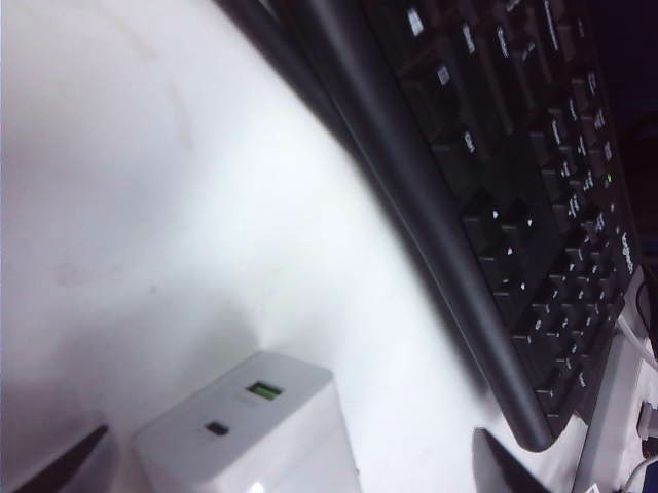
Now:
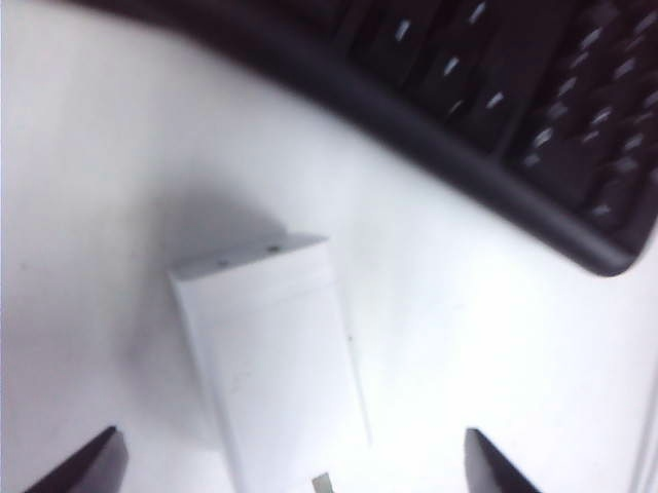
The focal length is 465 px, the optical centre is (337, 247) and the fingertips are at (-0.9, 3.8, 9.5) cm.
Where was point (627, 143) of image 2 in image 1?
[573, 347]
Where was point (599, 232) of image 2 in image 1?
[540, 411]
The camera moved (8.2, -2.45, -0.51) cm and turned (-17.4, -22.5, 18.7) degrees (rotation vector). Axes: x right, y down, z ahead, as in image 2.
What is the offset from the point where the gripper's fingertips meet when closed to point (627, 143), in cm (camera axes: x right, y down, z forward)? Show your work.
Match in image 1: (573, 347)
Lens distortion: small
Corrected for the turn = (573, 347) rotated by (17.4, 22.5, -18.7) degrees = (885, 65)
Parallax in x = 885 - 627 = 258 px
Pixels from centre = 885 - 337 = 548 px
Depth = (focal length * move right - pixels from centre * move ahead) / parallax = (465 * 8.2 - 548 * (-0.51)) / 258 = (3813 - (-279.48)) / 258 = 4092.48 / 258 = 15.9 cm
Right of the camera = (x - centre x) * depth / focal length = (627 - 337) * 15.9 / 465 = 9.9 cm
Down from the camera = (y - centre y) * depth / focal length = (143 - 247) * 15.9 / 465 = -3.6 cm
From the fingertips = (right, down, depth) - fingertips = (9.9, -3.6, 15.9) - (-0.9, 3.8, 9.5) = (10.8, -7.4, 6.4) cm
If I closed now, would that point be between the fingertips? no
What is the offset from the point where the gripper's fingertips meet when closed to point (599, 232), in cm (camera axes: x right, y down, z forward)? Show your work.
Match in image 1: (540, 411)
Lens distortion: small
Corrected for the turn = (540, 411) rotated by (17.4, 22.5, -18.7) degrees = (835, 164)
Parallax in x = 835 - 599 = 236 px
Pixels from centre = 835 - 337 = 498 px
Depth = (focal length * move right - pixels from centre * move ahead) / parallax = (465 * 8.2 - 498 * (-0.51)) / 236 = (3813 - (-253.98)) / 236 = 4066.98 / 236 = 17.2 cm
Right of the camera = (x - centre x) * depth / focal length = (599 - 337) * 17.2 / 465 = 9.7 cm
Down from the camera = (y - centre y) * depth / focal length = (232 - 247) * 17.2 / 465 = -0.6 cm
From the fingertips = (right, down, depth) - fingertips = (9.7, -0.6, 17.2) - (-0.9, 3.8, 9.5) = (10.6, -4.4, 7.7) cm
If I closed now, would that point be between the fingertips? no
